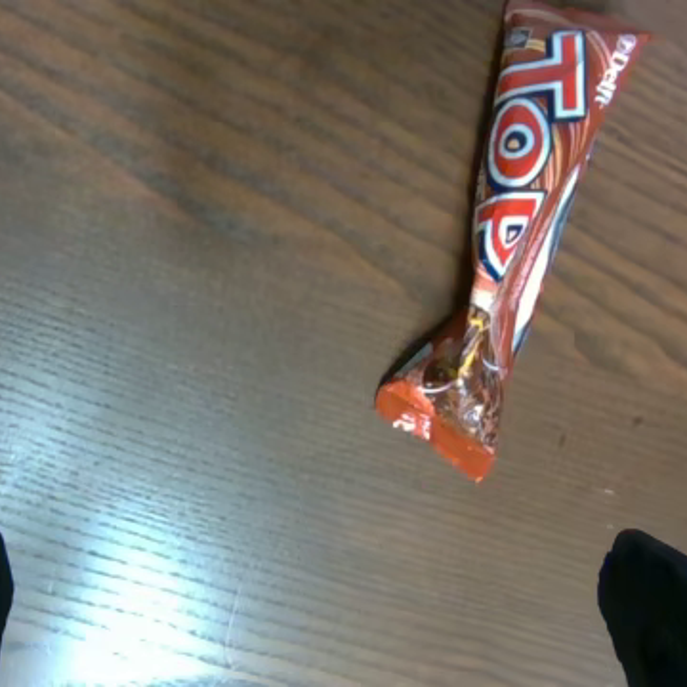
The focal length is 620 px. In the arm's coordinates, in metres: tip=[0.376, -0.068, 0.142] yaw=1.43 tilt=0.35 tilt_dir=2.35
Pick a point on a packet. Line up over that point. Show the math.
Packet: at (569, 50)
Spot straight below the gripper: (217, 363)
Offset right in the image ~ 0.120 m
Offset up in the image ~ 0.114 m
Image right, in the arm's axes = (cos(yaw), sin(yaw)) = (cos(1.43), sin(1.43)) = (0.140, 0.990)
Image up, in the arm's axes = (-sin(yaw), cos(yaw)) = (-0.990, 0.140)
Move = offset right * image right + offset up * image up = 0.120 * (0.140, 0.990) + 0.114 * (-0.990, 0.140) = (-0.096, 0.135) m
New position = tip + move = (0.376, -0.068) + (-0.096, 0.135) = (0.280, 0.067) m
Length of the move = sqrt((-0.096)**2 + 0.135**2) = 0.166 m
Lined up to begin with (within 0.02 m)? 0.166 >= 0.02, so no
